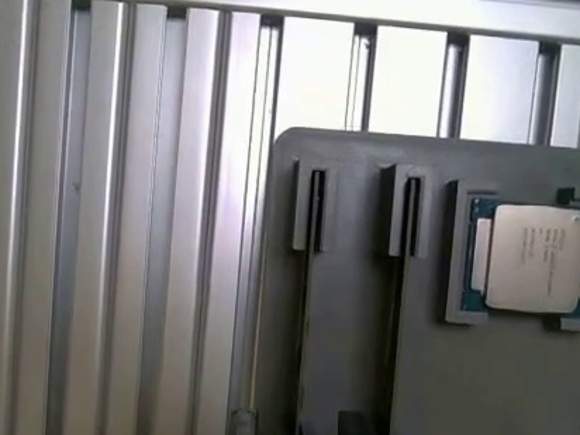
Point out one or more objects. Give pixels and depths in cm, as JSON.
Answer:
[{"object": "processor chip", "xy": [532, 256], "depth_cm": 22.4}, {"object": "grey parts holder", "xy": [508, 403], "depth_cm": 23.6}, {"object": "ram", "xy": [300, 347], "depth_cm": 22.9}, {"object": "ribbed aluminium table", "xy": [16, 276], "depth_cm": 23.0}]

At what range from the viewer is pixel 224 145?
0.783 ft

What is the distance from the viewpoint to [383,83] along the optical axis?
0.801 ft

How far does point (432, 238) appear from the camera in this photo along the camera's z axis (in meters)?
0.234

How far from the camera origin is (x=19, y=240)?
9.11 inches

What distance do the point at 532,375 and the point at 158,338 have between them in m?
0.161

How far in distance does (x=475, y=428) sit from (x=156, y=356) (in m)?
0.140

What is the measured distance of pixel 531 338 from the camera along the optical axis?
0.779ft

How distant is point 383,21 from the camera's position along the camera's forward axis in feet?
0.806

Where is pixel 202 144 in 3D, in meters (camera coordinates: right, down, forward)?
(-0.038, -0.031, 0.238)

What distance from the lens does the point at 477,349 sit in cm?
23.5

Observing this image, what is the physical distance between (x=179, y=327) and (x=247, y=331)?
0.096ft

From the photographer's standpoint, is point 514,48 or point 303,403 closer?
point 303,403

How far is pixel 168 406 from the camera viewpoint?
9.16 inches

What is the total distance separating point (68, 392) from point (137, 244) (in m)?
0.071

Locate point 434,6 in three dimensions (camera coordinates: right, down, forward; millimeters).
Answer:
(61, -89, 247)
